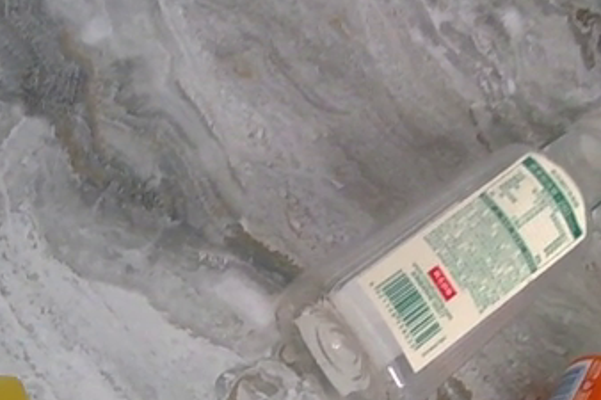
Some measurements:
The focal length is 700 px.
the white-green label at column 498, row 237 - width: 1.6 inches
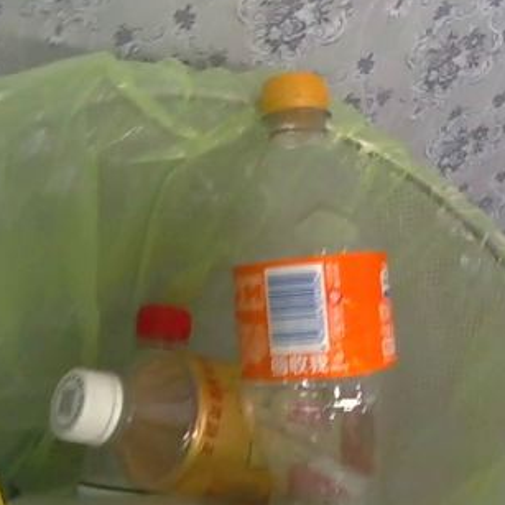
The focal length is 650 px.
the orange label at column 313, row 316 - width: 2.5 inches
